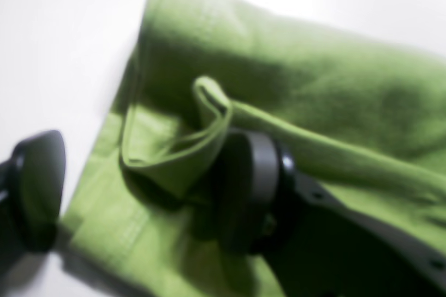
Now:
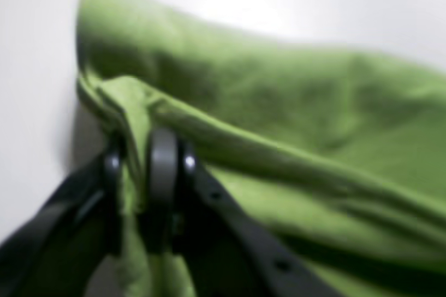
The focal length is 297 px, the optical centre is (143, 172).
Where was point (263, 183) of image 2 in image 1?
[344, 190]
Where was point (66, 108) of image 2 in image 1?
[108, 90]
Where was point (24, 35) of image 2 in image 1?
[58, 2]
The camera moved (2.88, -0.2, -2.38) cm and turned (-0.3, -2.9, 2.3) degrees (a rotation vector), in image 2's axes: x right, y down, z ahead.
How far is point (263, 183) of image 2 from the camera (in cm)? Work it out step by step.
Same point in image 1: (344, 190)
Lens distortion: small
With the camera's turn undone = (344, 190) rotated by (0.3, 2.9, -2.3) degrees = (367, 180)
Shift in x = 367 − 263 = 104 px
Pixels from centre = 367 − 143 = 224 px
Depth = (focal length × move right − pixels from centre × move ahead) ÷ shift = (297 × 2.88 − 224 × (-2.38)) ÷ 104 = (855.36 − (-533.12)) ÷ 104 = 1388.48 ÷ 104 = 13.4 cm
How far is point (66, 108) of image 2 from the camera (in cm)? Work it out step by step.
Same point in image 1: (108, 90)
Lens distortion: small
With the camera's turn undone = (108, 90) rotated by (0.3, 2.9, -2.3) degrees = (120, 90)
Shift in x = 120 − 66 = 54 px
Pixels from centre = 120 − 143 = -23 px
Depth = (focal length × move right − pixels from centre × move ahead) ÷ shift = (297 × 2.88 − (-23) × (-2.38)) ÷ 54 = (855.36 − 54.74) ÷ 54 = 800.62 ÷ 54 = 14.8 cm
